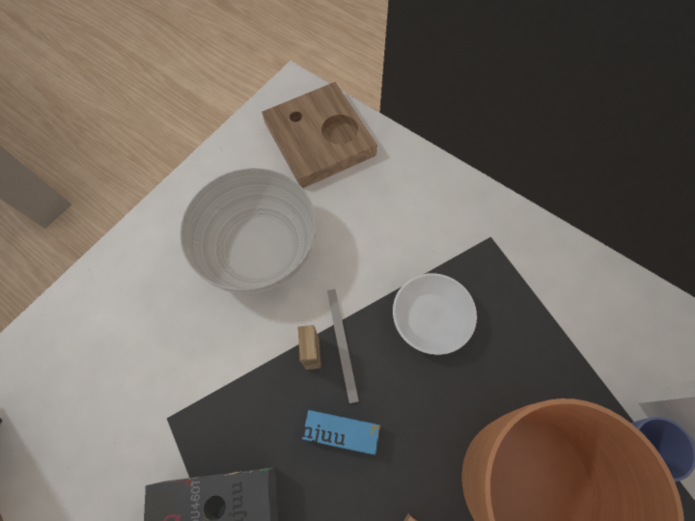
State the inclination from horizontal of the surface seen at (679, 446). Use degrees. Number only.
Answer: 83
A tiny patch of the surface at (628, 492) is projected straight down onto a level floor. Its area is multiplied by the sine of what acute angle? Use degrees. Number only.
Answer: 5
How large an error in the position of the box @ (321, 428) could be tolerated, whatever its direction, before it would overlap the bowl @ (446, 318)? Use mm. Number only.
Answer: 76
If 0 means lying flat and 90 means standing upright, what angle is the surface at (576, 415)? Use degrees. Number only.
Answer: 86
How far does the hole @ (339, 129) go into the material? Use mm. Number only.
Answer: 14
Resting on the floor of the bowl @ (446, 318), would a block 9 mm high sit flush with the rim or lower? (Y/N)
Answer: Y
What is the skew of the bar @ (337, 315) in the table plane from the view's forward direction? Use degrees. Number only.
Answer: 10
